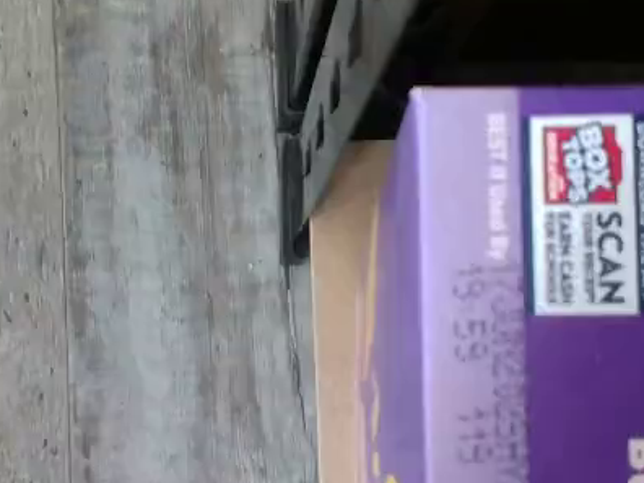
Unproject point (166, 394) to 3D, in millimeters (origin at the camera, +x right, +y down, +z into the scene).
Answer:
(-61, 60, 380)

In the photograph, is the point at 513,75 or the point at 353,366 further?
the point at 353,366

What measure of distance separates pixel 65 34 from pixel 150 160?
60 millimetres

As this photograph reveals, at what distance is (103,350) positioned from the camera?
380 millimetres

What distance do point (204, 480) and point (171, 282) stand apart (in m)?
0.079

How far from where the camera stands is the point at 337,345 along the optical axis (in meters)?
0.317

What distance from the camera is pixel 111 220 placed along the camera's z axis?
15.28 inches

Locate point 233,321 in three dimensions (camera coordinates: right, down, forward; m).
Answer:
(-0.035, 0.032, 0.387)

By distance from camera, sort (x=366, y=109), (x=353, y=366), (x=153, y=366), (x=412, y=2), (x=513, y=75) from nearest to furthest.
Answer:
(x=412, y=2), (x=366, y=109), (x=513, y=75), (x=353, y=366), (x=153, y=366)

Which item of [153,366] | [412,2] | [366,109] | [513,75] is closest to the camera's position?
[412,2]

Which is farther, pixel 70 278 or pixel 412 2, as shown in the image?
pixel 70 278

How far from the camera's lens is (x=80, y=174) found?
389 millimetres

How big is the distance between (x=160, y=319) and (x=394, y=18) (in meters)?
0.249

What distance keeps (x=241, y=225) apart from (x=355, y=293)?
9.0 cm

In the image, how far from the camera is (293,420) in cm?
38.4

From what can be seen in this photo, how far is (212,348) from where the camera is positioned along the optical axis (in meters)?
0.385

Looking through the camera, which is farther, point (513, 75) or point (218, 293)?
point (218, 293)

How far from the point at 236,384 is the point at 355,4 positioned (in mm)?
216

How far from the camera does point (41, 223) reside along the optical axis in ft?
1.262

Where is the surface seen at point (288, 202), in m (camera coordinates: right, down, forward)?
(-0.013, -0.015, 0.388)

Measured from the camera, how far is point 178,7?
0.405m

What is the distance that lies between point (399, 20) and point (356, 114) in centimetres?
4.9

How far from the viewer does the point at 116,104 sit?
0.395m
